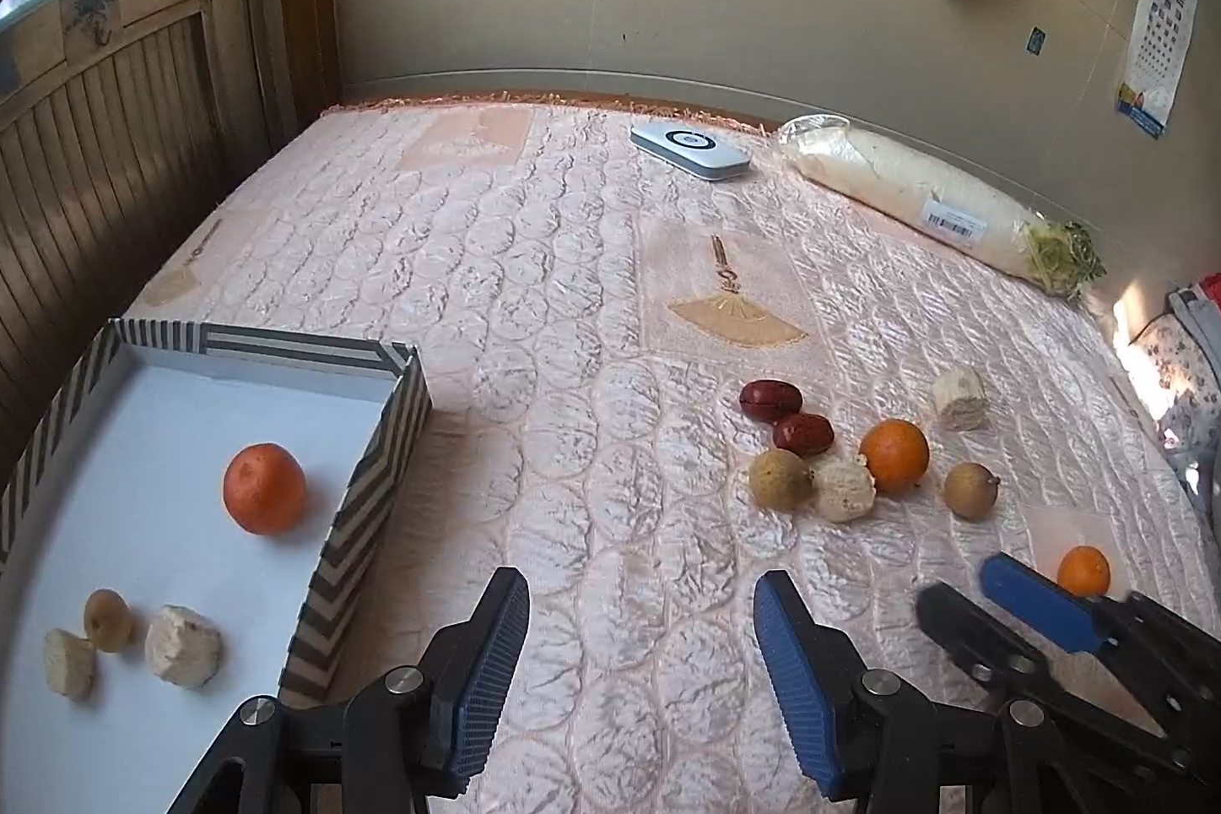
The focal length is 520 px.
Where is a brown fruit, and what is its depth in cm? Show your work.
Pixel: (764, 400)
Edge pixels: (738, 401), (802, 401)
Size in the image = 802 − 738 = 64 px
Real size ≈ 2.9 cm
Distance from the camera = focal length × real size / size in the image = 520 × 2.9 / 64 = 23.6 cm
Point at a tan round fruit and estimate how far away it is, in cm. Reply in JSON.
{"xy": [971, 488], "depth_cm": 20.2}
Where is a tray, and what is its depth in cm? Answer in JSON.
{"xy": [212, 393], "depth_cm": 19.6}
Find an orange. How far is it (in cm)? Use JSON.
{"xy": [263, 480], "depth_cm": 14.9}
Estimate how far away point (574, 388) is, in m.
0.229
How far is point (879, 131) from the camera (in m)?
0.618
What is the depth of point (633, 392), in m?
0.229
